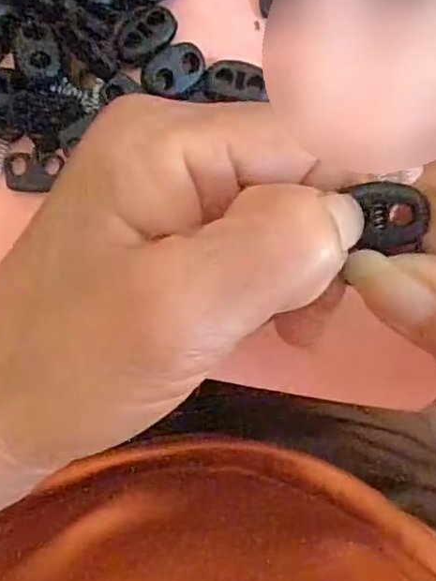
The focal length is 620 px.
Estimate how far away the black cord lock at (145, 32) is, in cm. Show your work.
Endpoints: (118, 54), (172, 14)
Actual span ≈ 2.1 cm
Span in the image = √((172 - 118)² + (54 - 14)²) = 67 px
Depth = focal length · actual span / span in the image = 620 · 2.1 / 67 = 19.4 cm
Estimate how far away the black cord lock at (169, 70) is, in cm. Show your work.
Endpoints: (142, 69), (204, 69)
Actual span ≈ 2.0 cm
Span in the image = 204 - 142 = 62 px
Depth = focal length · actual span / span in the image = 620 · 2.0 / 62 = 20.0 cm
